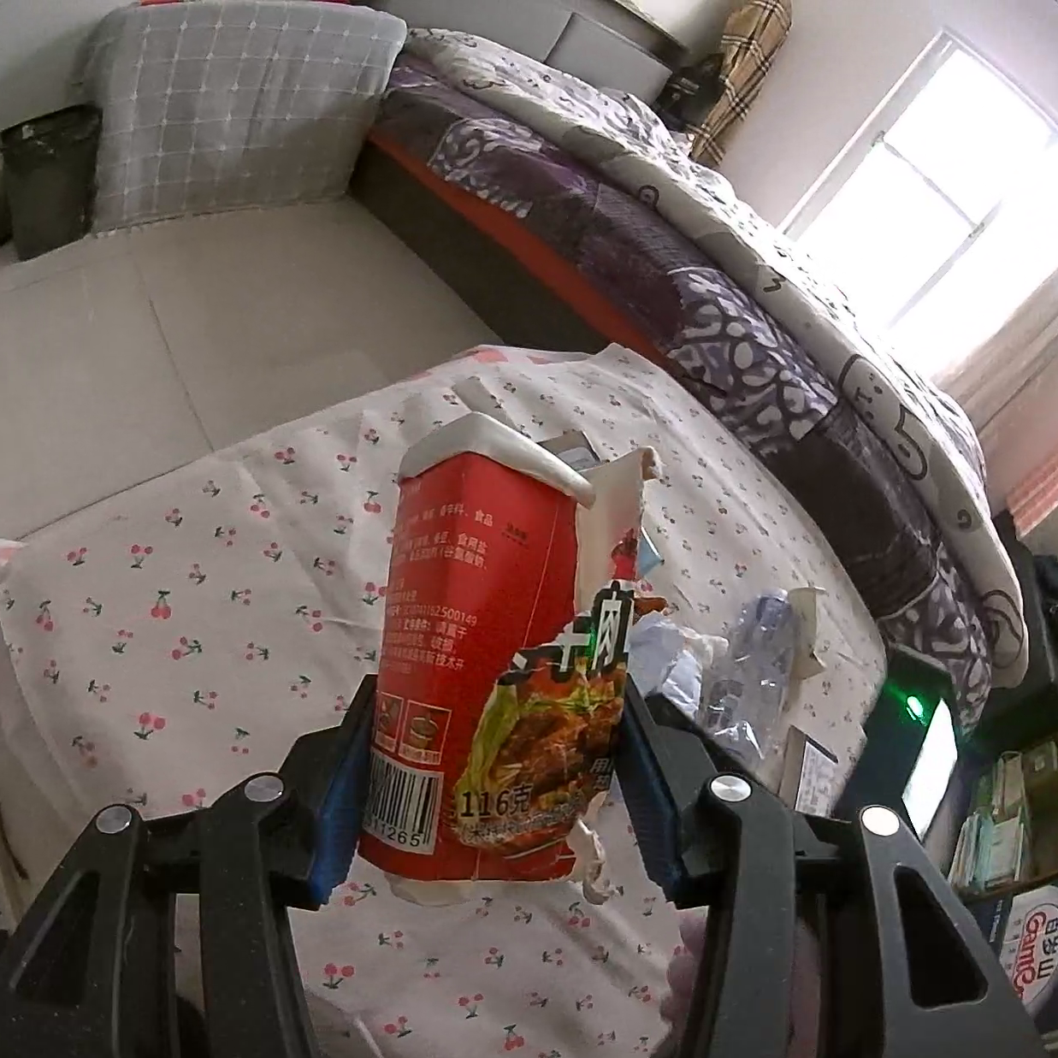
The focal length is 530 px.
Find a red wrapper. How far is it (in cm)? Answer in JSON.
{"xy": [498, 685], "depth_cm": 9.2}
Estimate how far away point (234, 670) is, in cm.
25.3
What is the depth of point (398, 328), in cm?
89.2
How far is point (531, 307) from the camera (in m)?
0.857
